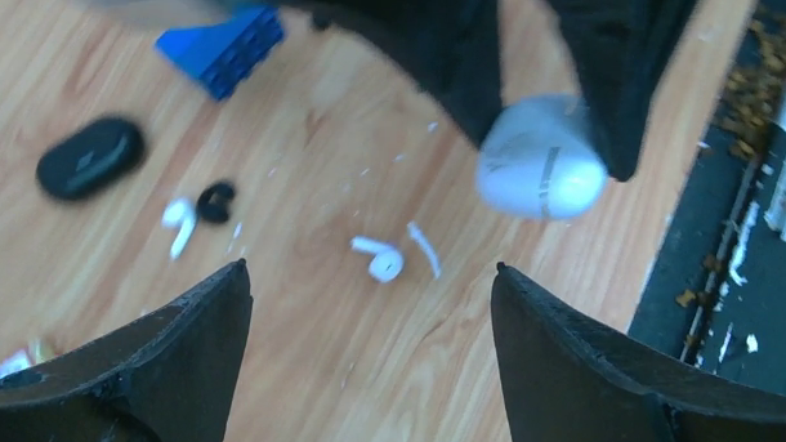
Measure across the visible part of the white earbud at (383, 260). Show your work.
True size ≈ 2.7 cm
Opposite edges: (366, 237), (395, 277)
Size in the image = √((395 - 366)² + (277 - 237)²) = 49 px
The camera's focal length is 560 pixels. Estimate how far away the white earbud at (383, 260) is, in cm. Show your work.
Depth = focal length × true size / size in the image = 560 × 2.7 / 49 = 30.9 cm
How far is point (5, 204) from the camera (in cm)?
34.1
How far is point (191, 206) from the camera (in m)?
0.319
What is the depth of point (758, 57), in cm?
33.1
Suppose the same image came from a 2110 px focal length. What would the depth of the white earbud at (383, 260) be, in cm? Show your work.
Depth = focal length × true size / size in the image = 2110 × 2.7 / 49 = 116.3 cm
